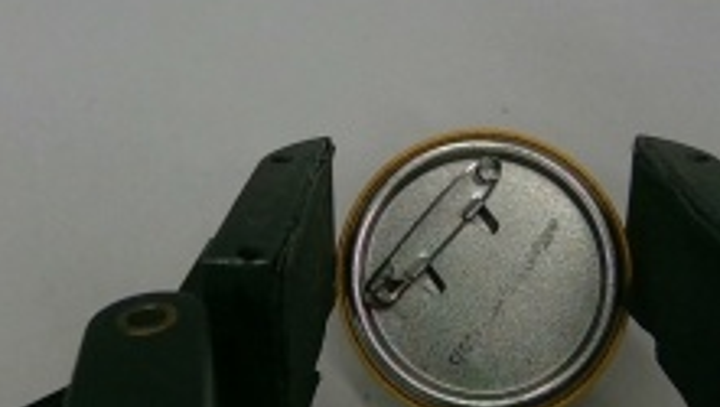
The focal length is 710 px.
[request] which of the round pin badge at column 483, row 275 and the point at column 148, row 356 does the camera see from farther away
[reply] The round pin badge at column 483, row 275.
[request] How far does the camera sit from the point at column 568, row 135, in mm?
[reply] 136 mm.
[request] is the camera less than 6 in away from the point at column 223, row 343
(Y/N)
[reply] Y.
